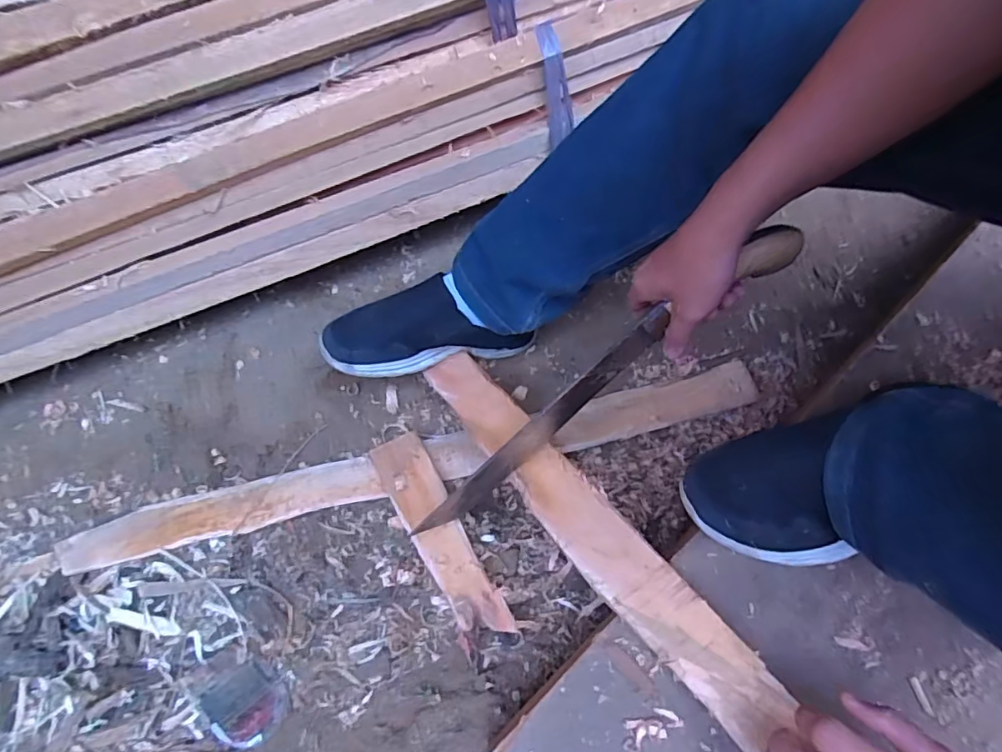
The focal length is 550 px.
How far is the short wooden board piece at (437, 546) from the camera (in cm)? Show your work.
Endpoints: (389, 441), (490, 629)
Real size ≈ 24.7 cm
Apparent size = sqrt((490 - 389)^2 + (629 - 441)^2) = 213 px
Distance = focal length * real size / apparent size = 550 * 24.7 / 213 = 63.8 cm
